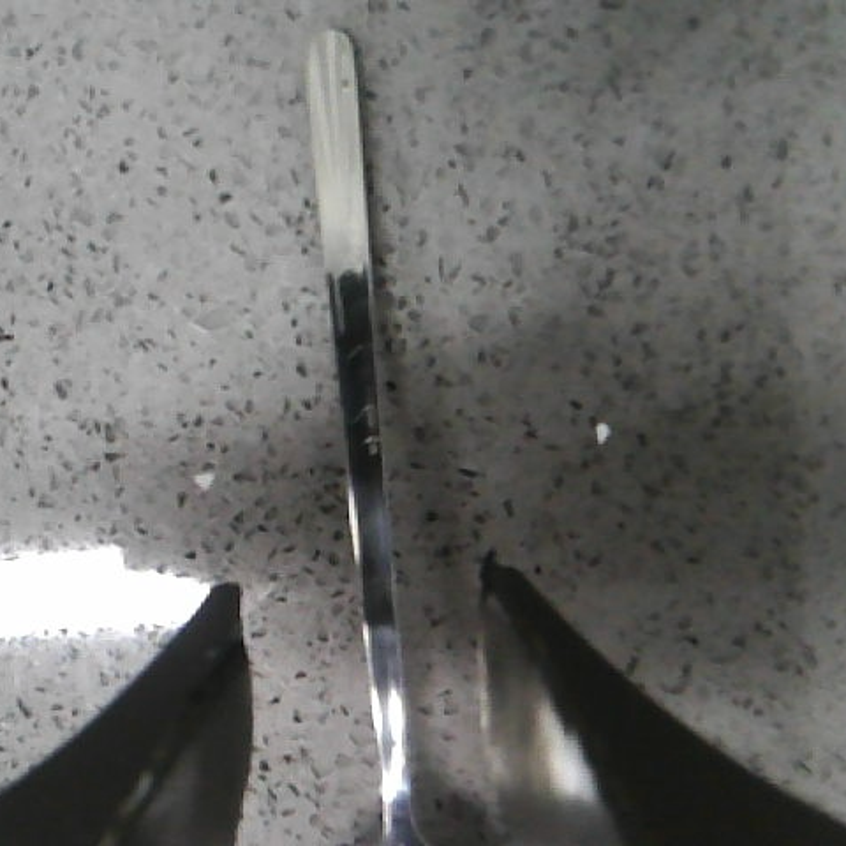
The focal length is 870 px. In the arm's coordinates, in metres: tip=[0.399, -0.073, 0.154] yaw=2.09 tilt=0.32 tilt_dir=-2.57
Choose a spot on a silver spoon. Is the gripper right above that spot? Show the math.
Silver spoon: at (332, 78)
Going straight down, the gripper lands at: (373, 569)
Offset right in the picture ≈ -0.005 m
Offset up in the picture ≈ 0.087 m
Picture right, in the arm's axes = (cos(yaw), sin(yaw)) = (cos(2.09), sin(2.09)) = (-0.496, 0.868)
Picture up, in the arm's axes = (-sin(yaw), cos(yaw)) = (-0.868, -0.496)
Move = offset right × picture right + offset up × picture up = -0.005 × (-0.496, 0.868) + 0.087 × (-0.868, -0.496) = (-0.073, -0.047) m
New position = tip + move = (0.399, -0.073) + (-0.073, -0.047) = (0.326, -0.120) m
Length of the move = √((-0.073)² + (-0.047)²) = 0.087 m
Lined up (within 0.02 m)? 0.087 ≥ 0.02, so no
